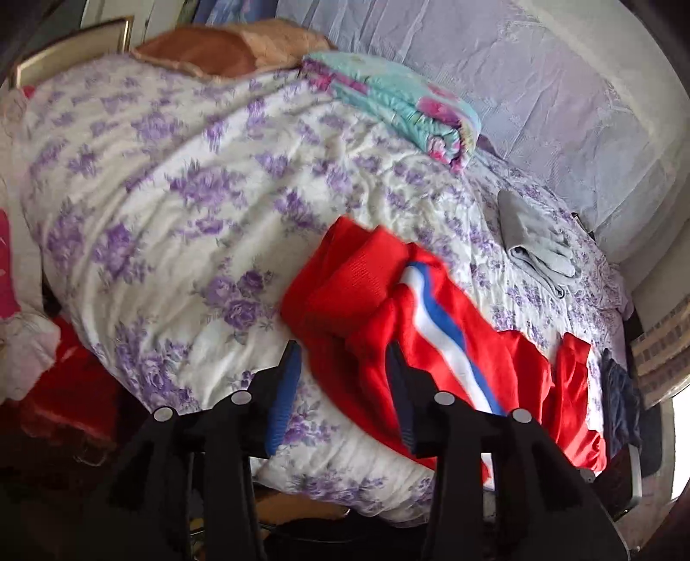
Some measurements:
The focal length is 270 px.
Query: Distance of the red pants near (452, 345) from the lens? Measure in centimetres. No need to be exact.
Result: Roughly 18cm.
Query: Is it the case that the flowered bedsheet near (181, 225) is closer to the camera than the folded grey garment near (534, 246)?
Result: Yes.
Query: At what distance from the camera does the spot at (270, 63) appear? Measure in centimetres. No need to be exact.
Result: Roughly 42cm.
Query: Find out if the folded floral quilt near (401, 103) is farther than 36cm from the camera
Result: Yes.
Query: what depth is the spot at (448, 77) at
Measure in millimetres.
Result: Roughly 638mm.
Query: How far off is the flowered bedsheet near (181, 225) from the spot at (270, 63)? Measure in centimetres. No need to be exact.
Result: Roughly 52cm.
